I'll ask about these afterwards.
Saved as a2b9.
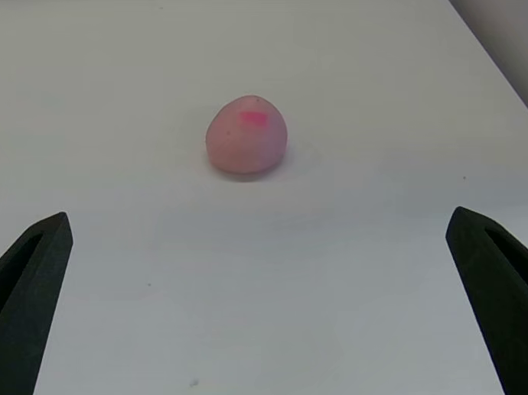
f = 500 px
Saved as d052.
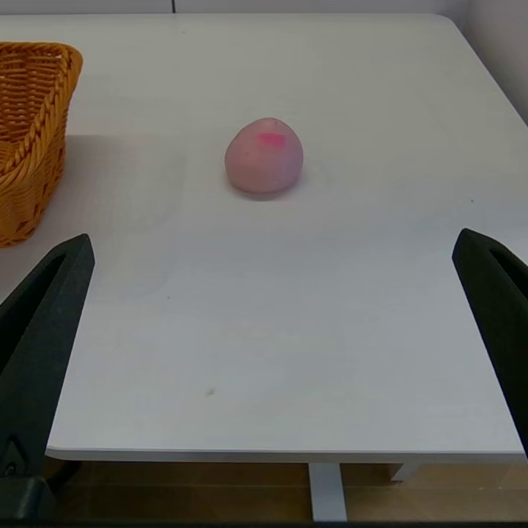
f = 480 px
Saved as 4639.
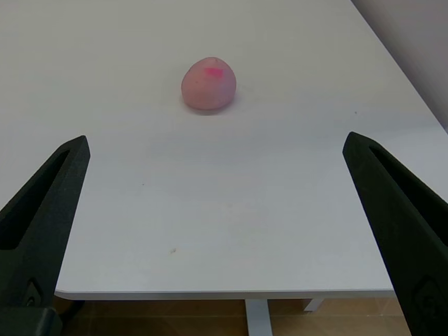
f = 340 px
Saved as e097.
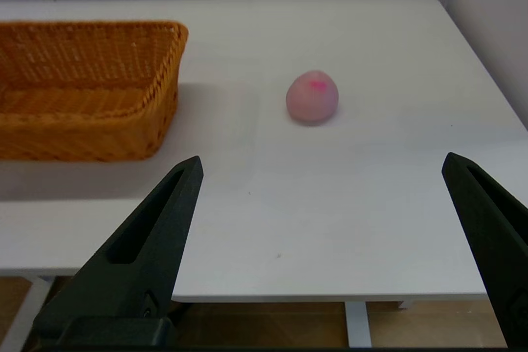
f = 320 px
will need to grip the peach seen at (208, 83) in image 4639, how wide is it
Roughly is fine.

about 0.06 m

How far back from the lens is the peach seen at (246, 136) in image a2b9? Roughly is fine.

about 0.36 m

